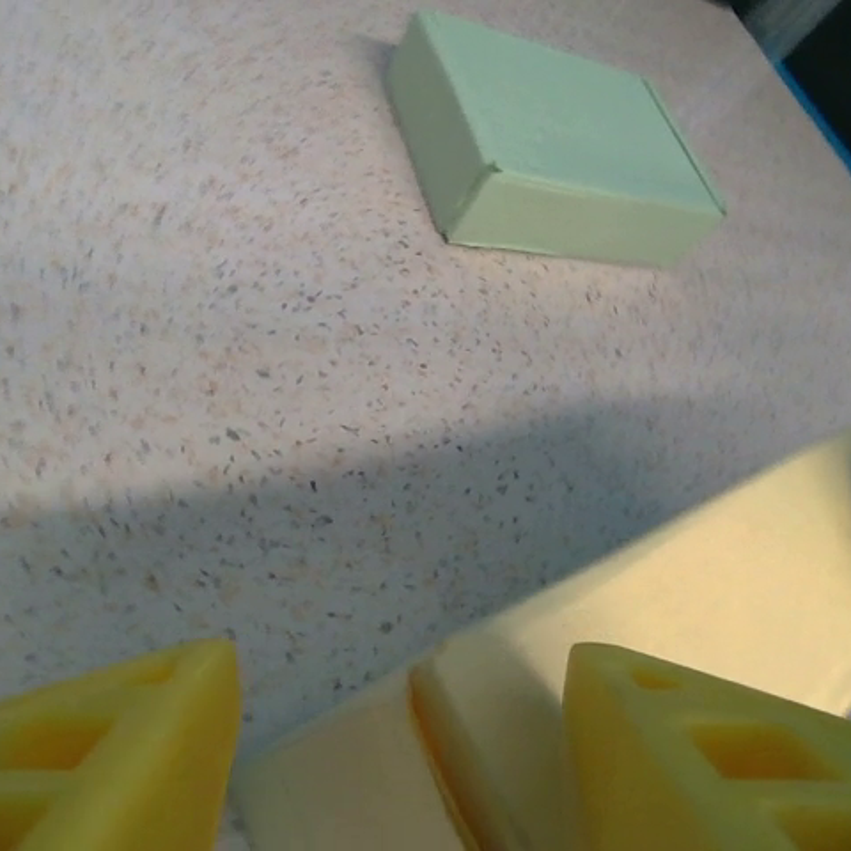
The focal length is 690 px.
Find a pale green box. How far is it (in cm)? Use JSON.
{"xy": [546, 151], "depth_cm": 29.9}
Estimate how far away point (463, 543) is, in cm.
23.1
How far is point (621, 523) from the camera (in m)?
0.27
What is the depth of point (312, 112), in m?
0.31
